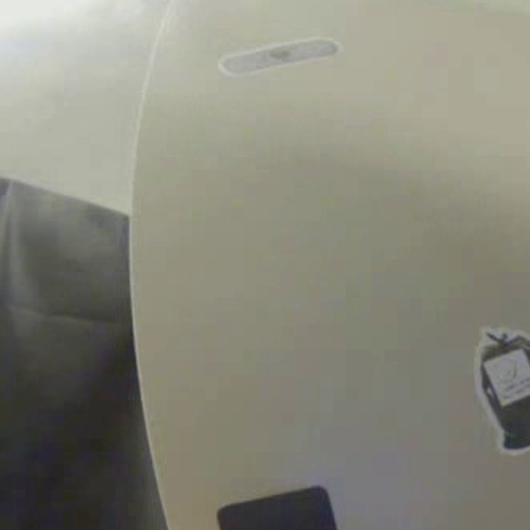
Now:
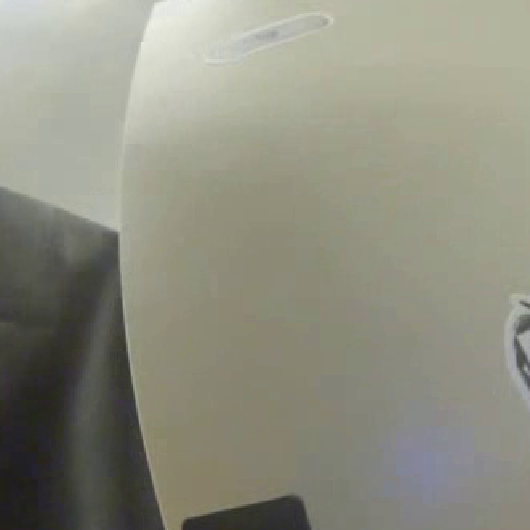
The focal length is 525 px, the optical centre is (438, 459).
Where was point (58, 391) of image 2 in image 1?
[132, 383]
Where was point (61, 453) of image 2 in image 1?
[135, 438]
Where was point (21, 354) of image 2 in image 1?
[98, 350]
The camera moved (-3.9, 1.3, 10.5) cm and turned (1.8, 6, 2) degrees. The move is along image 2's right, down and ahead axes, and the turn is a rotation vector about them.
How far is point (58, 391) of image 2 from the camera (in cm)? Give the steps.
Match in image 1: (132, 383)
Lens distortion: too large to triangulate
Estimated depth ≈ 70.2 cm
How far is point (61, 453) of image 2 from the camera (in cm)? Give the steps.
Match in image 1: (135, 438)
Lens distortion: too large to triangulate
Estimated depth ≈ 68.8 cm
